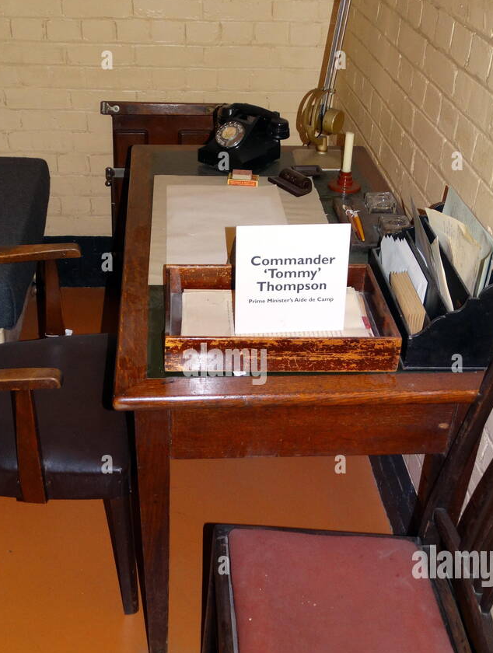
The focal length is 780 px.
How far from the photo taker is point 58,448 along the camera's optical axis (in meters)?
1.76

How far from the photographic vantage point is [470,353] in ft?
4.89

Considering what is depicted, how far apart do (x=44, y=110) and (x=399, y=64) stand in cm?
155

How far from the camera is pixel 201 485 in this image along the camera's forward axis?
2.48 metres

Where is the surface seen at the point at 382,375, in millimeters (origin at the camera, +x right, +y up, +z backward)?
(251, -92, -1455)

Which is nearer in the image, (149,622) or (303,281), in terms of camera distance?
(303,281)

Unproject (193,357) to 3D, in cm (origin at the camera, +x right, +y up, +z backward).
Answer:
(-10, -6, -142)

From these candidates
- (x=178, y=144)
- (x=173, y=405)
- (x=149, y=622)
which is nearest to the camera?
(x=173, y=405)

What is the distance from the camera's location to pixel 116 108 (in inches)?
127

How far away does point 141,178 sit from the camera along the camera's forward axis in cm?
228

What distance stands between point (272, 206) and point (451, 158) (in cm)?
46

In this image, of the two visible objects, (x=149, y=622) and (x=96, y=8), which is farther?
(x=96, y=8)

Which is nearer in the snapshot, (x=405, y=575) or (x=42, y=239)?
(x=405, y=575)

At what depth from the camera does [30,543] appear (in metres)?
2.21

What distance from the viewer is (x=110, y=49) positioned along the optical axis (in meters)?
3.16

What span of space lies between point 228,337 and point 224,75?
210cm

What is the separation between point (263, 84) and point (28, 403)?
2.06 metres

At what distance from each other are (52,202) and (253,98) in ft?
3.18

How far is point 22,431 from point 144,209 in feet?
2.32

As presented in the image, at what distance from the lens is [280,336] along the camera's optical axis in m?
1.43

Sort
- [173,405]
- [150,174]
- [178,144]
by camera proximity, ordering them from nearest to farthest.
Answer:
[173,405] < [150,174] < [178,144]

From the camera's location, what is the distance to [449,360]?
4.89 feet

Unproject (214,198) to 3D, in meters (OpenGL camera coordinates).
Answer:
(-0.09, 0.34, -2.14)
